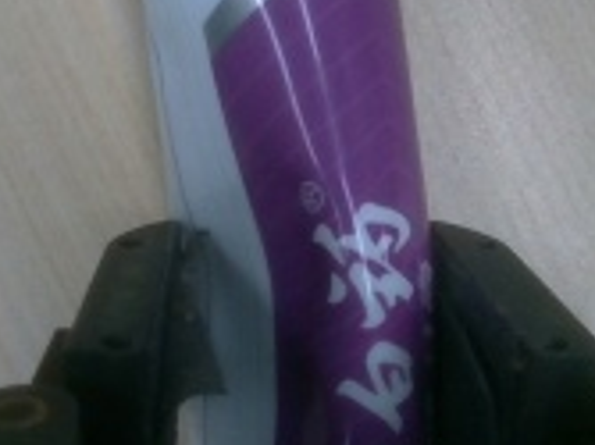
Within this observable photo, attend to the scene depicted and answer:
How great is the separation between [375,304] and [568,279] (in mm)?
60

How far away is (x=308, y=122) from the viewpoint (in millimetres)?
71

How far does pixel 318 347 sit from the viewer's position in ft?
0.233

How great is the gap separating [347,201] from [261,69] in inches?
0.57

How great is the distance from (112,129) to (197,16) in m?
0.044

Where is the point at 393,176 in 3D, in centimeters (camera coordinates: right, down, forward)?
(0.9, -0.4, 7.2)

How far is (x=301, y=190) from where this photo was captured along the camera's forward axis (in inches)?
2.81

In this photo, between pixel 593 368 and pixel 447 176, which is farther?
pixel 447 176

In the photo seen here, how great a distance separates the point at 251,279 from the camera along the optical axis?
7.6cm

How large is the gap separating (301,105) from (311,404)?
0.027 metres

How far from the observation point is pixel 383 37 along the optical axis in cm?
7.3

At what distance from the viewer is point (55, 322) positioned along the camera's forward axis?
0.374 ft

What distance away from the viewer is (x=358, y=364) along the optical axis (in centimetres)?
7.1

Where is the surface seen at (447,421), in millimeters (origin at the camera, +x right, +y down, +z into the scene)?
(15, 20, 79)

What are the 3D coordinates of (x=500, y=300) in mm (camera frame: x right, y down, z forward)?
(19, 7, 75)

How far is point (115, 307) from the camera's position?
73 mm

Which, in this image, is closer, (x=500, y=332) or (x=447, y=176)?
(x=500, y=332)

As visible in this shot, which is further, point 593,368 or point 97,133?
point 97,133

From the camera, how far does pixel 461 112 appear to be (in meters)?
0.117

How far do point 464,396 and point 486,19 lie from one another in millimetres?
62
